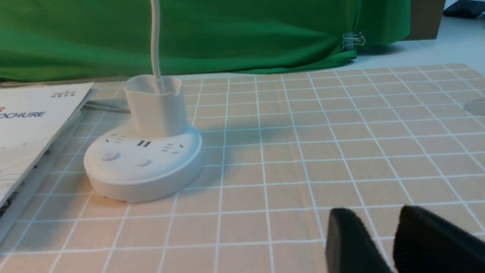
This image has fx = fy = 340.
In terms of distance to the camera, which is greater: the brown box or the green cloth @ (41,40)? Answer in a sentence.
That's the brown box.
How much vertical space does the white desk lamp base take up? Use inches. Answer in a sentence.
I'd say 3.3 inches.
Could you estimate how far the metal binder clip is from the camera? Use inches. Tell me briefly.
Depth: 25.0 inches.
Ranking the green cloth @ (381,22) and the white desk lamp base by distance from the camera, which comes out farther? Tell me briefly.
Probably the green cloth.
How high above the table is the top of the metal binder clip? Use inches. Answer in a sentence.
Its top is 2.0 inches up.
